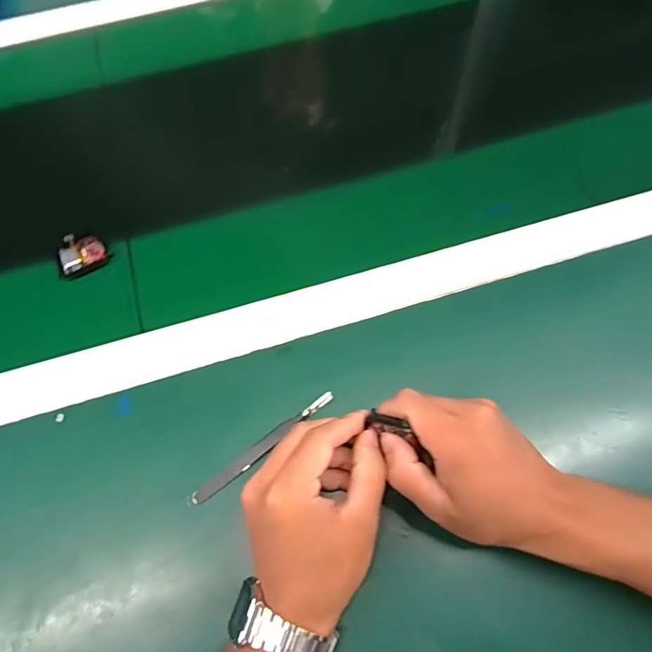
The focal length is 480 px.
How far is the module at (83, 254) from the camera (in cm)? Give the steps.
Edge pixels: (56, 256), (111, 256)
Physical size across the line of sight: about 4.8 cm
Size in the image = 111 - 56 = 55 px
Depth = focal length * physical size / size in the image = 480 * 4.8 / 55 = 41.9 cm
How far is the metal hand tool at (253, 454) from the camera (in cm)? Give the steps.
Edge pixels: (192, 503), (332, 393)
Physical size across the line of sight: about 12.7 cm
Size in the image = sqrt((332 - 192)^2 + (503 - 393)^2) = 178 px
Depth = focal length * physical size / size in the image = 480 * 12.7 / 178 = 34.2 cm
